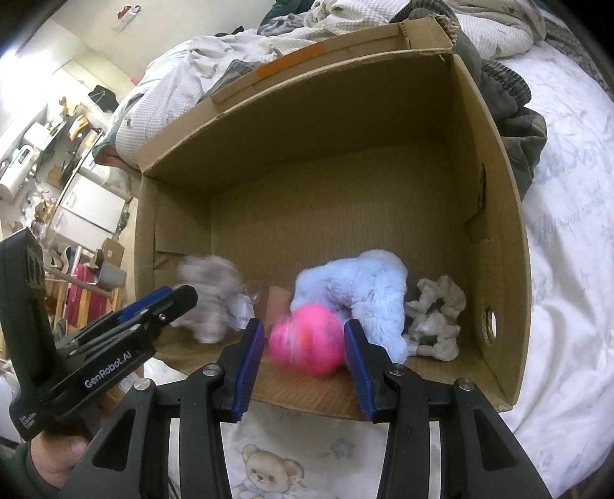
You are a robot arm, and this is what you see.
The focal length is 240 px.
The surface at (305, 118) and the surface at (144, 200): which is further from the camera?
The surface at (144, 200).
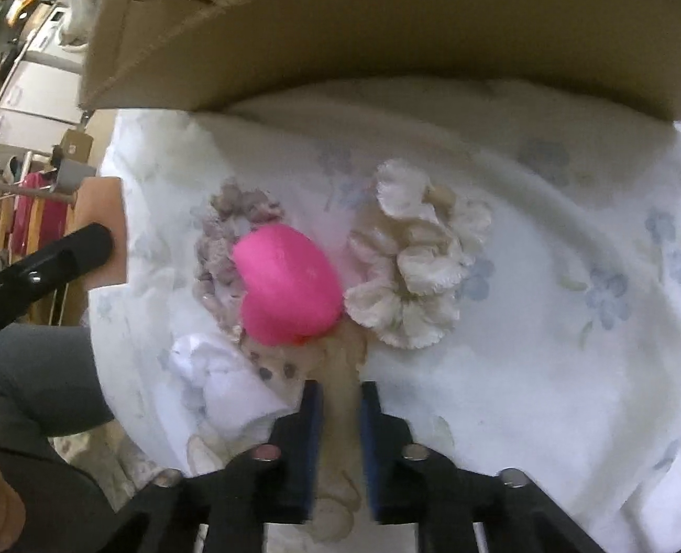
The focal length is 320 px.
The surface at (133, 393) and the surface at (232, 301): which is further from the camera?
The surface at (133, 393).
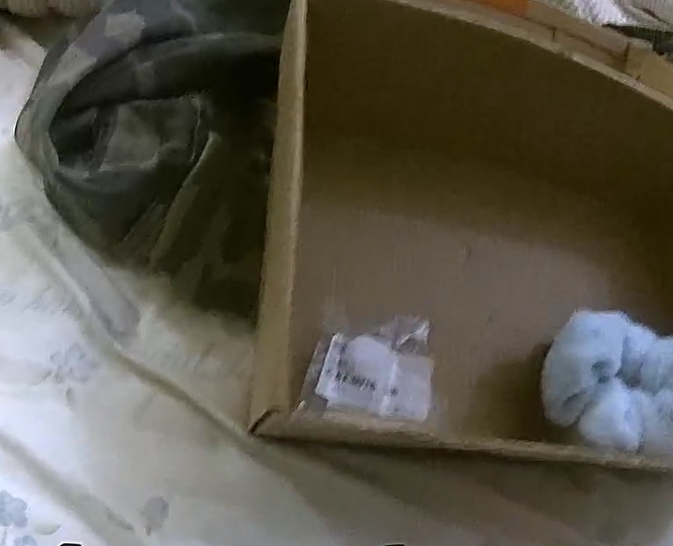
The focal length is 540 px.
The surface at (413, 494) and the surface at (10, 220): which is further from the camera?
The surface at (10, 220).
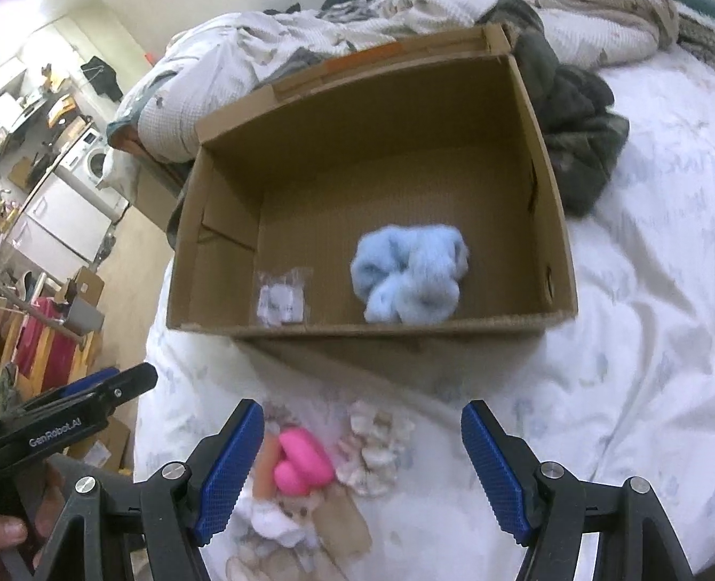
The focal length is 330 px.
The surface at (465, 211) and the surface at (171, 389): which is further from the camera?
The surface at (171, 389).
